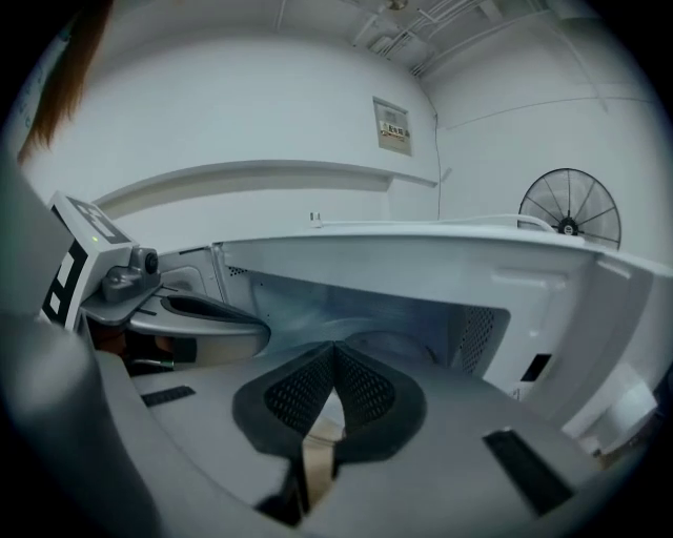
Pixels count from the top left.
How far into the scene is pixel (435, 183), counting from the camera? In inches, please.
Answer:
57.0 inches
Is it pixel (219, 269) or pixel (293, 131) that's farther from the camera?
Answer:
Pixel (293, 131)
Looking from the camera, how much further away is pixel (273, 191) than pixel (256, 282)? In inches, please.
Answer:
30.0 inches
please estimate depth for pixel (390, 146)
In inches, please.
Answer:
46.4 inches
